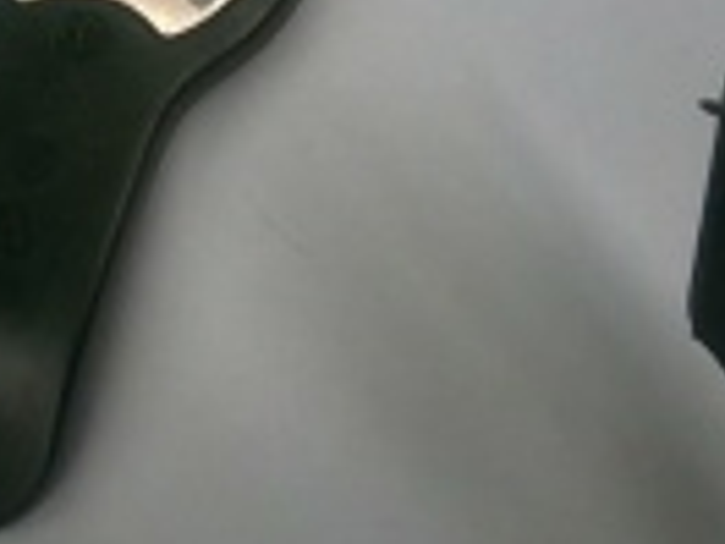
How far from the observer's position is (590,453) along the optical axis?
0.437 feet

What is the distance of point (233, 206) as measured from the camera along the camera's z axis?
0.141 meters

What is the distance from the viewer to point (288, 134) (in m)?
0.142

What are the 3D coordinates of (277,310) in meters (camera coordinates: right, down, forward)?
(-0.010, 0.004, 0.138)

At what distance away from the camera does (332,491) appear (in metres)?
0.135

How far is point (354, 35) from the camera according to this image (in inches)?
5.63

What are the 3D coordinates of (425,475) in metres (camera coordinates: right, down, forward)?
(0.006, 0.022, 0.134)

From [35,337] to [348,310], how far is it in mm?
35

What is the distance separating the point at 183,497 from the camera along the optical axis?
136 millimetres

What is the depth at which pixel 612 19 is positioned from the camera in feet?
0.461

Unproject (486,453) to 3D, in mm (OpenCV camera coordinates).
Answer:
(13, 19, 134)

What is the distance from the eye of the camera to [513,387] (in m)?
0.135

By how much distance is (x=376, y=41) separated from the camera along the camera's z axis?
0.143 m
